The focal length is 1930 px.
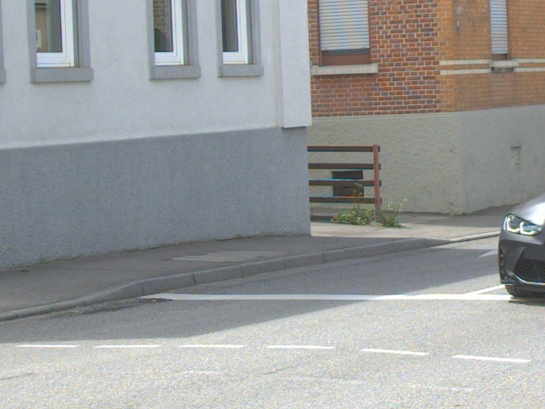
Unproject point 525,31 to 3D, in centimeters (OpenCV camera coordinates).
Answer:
(438, -298, 3324)

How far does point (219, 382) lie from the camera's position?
11.4 m

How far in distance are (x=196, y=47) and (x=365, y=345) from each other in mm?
10449

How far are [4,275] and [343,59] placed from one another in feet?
44.3

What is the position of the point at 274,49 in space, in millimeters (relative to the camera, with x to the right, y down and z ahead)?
(23, -1981, 24749)

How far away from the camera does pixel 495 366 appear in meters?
12.2

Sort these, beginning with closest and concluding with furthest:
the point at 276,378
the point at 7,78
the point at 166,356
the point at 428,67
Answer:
1. the point at 276,378
2. the point at 166,356
3. the point at 7,78
4. the point at 428,67

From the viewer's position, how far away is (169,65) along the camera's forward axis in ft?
74.0

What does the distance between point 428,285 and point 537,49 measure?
619 inches

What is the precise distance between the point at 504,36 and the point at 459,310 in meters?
17.0

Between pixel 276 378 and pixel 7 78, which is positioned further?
pixel 7 78

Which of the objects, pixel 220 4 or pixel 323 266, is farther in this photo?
pixel 220 4

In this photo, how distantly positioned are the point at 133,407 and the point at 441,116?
69.4 ft

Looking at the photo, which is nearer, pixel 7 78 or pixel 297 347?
pixel 297 347

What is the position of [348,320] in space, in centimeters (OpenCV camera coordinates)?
(61, 92, 1539)

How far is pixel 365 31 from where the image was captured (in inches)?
1253

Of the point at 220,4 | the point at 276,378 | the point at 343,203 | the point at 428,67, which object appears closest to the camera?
the point at 276,378

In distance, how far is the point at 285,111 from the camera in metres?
25.1

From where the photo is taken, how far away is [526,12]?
109 ft

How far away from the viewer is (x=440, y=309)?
16.2 meters

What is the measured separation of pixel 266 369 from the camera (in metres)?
12.2

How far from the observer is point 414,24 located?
31296 millimetres

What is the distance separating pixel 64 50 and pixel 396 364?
1017cm
